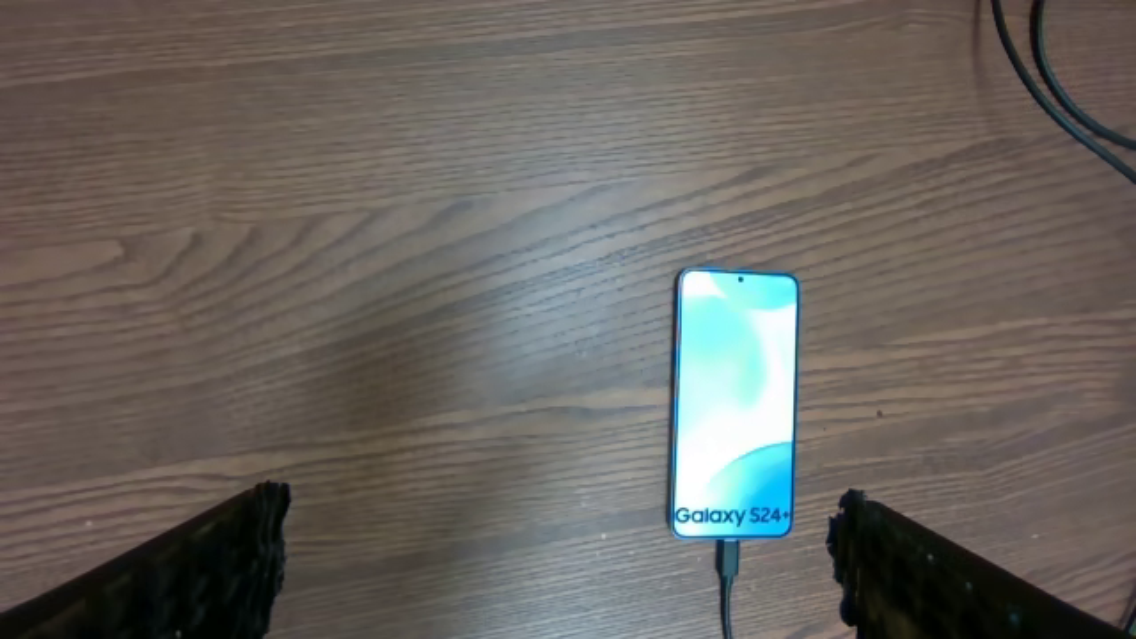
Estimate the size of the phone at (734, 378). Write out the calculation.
True span ≈ 15.6 cm
Edges: (730, 537), (738, 271)
Span in the image = √((738 − 730)² + (537 − 271)²) = 266 px
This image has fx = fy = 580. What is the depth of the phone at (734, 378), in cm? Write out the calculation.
Depth = focal length × true span ÷ span in the image = 580 × 15.6 ÷ 266 = 34.0 cm
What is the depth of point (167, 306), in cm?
30.5
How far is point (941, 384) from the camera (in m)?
0.37
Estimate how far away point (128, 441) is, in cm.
30.1
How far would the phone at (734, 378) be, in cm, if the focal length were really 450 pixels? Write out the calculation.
Depth = focal length × true span ÷ span in the image = 450 × 15.6 ÷ 266 = 26.4 cm
